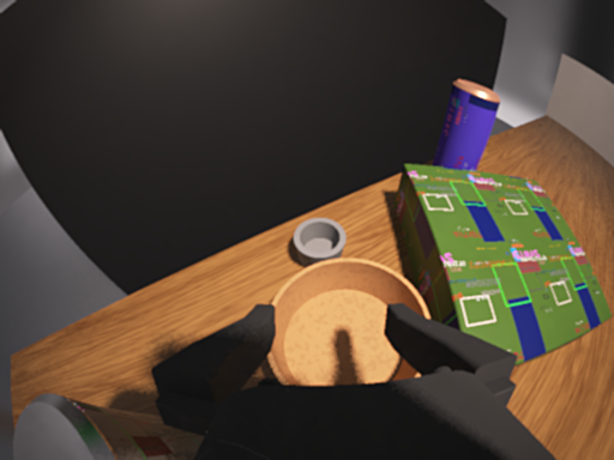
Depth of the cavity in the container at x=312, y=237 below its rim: 2 centimeters
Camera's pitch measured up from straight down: 42 degrees
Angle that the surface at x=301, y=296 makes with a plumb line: 11 degrees
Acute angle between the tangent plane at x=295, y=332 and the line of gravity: 90 degrees
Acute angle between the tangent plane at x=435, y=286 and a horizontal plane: 90 degrees
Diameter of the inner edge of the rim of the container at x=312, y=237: 3 centimeters
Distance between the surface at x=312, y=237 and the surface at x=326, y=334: 9 centimeters
